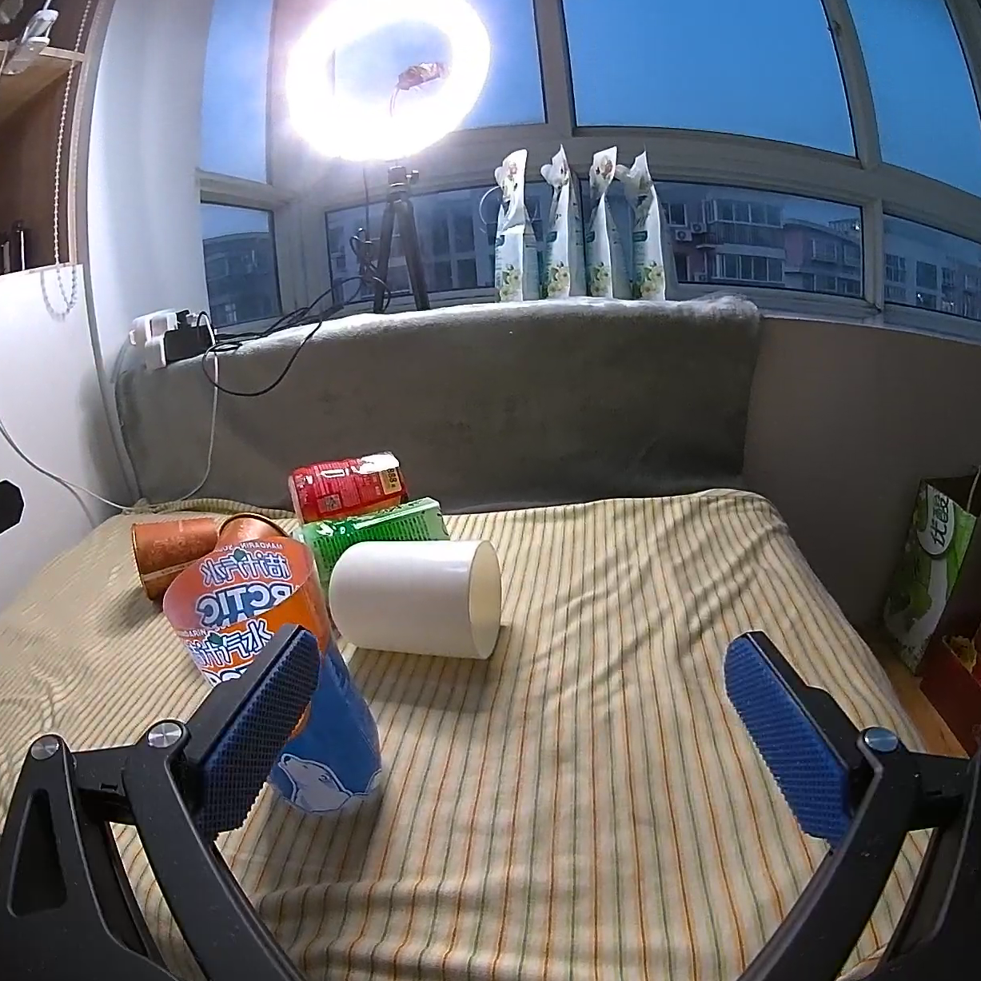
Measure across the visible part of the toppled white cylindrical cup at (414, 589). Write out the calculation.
Real span ≈ 6.6 cm
Edge pixels: (414, 541), (414, 653)
Apparent span = 653 − 541 = 112 px
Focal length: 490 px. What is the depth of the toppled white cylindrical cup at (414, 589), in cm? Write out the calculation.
Distance = focal length × real span ÷ apparent span = 490 × 6.6 ÷ 112 = 28.9 cm
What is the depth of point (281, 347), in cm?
49.0
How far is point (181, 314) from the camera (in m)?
0.546
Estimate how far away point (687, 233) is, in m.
1.092
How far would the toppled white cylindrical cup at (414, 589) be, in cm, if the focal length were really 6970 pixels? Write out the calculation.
Distance = focal length × real span ÷ apparent span = 6970 × 6.6 ÷ 112 = 410.7 cm
